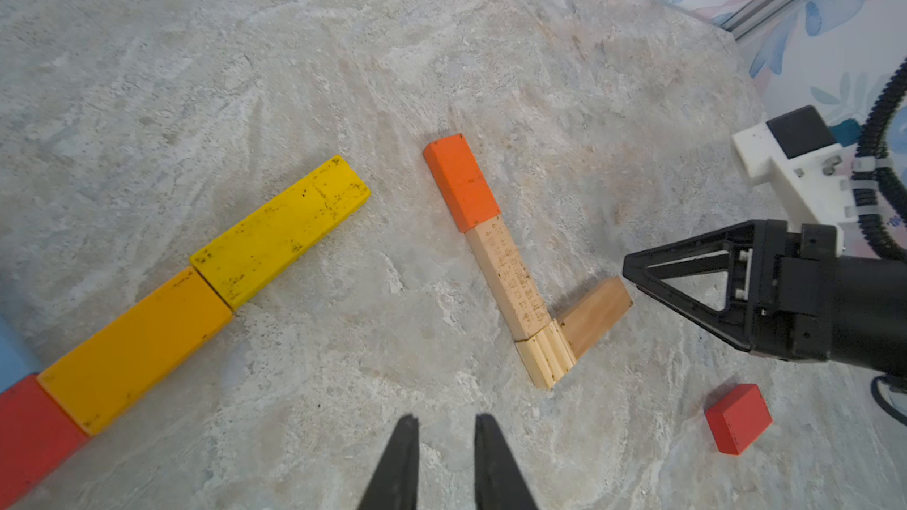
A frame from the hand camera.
To grasp the yellow block located at 279,228, what opening width is needed?
A: 3.1 cm B: 0.7 cm C: 1.4 cm
Answer:
A: 3.1 cm
i need the depth for the yellow block located at 279,228
A: 9.4 cm B: 19.4 cm C: 82.4 cm D: 40.0 cm
Answer:
B: 19.4 cm
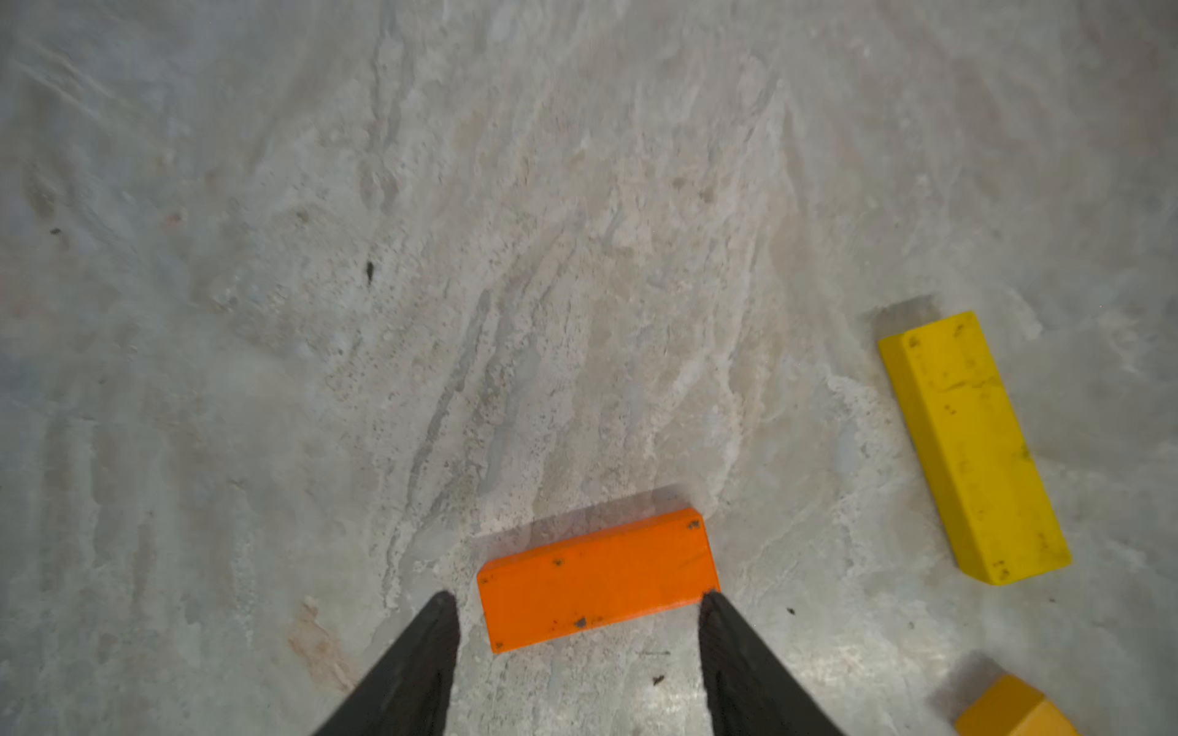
i need the depth for the long orange brick located at 599,577
A: 15.6 cm B: 8.2 cm
Answer:
A: 15.6 cm
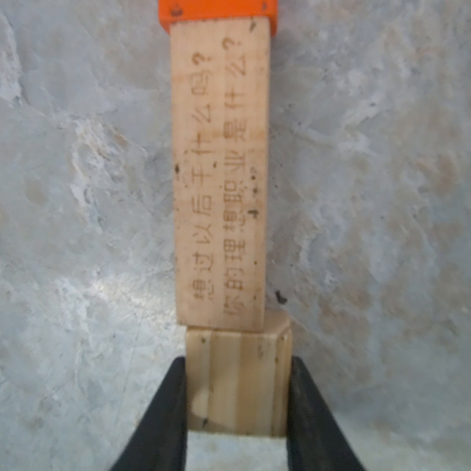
i need the depth for the short tan block located at 239,381
A: 8.4 cm B: 5.6 cm
Answer:
A: 8.4 cm
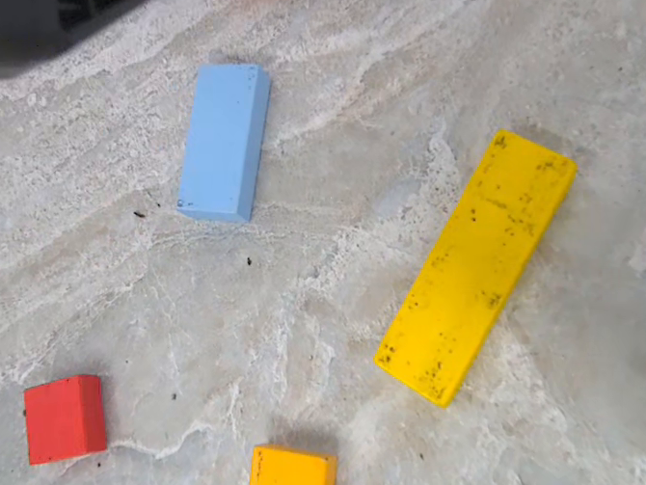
i need the depth for the small red block located at 66,417
A: 12.7 cm B: 26.8 cm
Answer:
B: 26.8 cm
